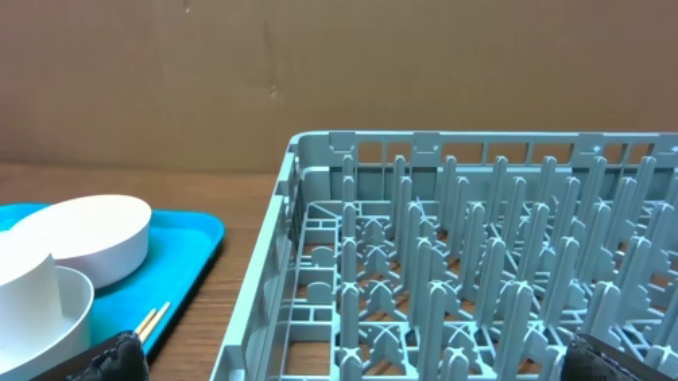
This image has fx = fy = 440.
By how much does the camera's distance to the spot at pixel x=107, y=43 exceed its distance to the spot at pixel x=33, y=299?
304 millimeters
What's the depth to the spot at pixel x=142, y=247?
419 millimeters
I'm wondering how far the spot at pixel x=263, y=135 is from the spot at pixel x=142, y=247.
260 millimeters
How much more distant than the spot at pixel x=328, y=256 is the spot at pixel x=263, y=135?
203 millimeters
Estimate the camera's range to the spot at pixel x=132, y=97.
621 millimeters
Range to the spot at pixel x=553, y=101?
571 millimeters
